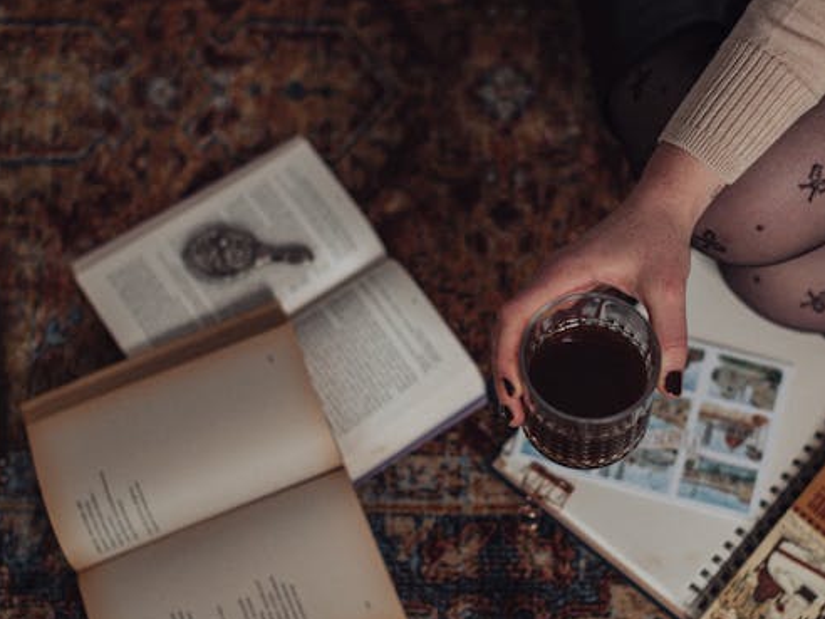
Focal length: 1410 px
To fit around the book page at pixel <700, 524>, the fingers should spread 8.3 inches.
A grasp on the glass of tea requires a jaw opening of about 3.1 inches.
Measured in 3D, the distance from the book page at pixel <700, 524> to the glass of tea at pixel <587, 379> is 8.5 inches.
